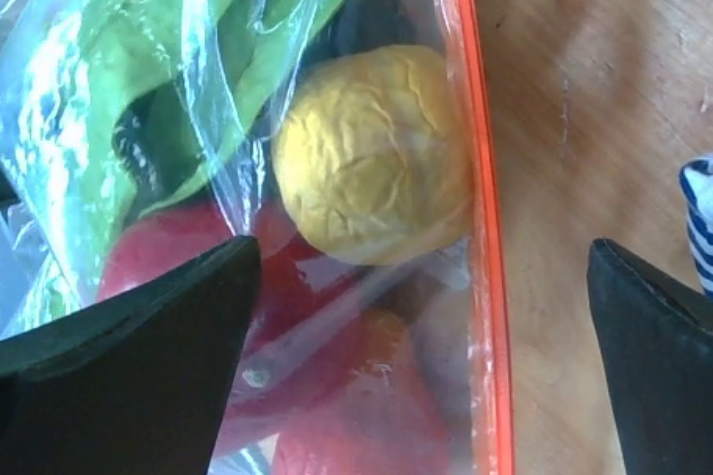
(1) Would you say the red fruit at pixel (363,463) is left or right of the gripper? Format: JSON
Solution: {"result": "left"}
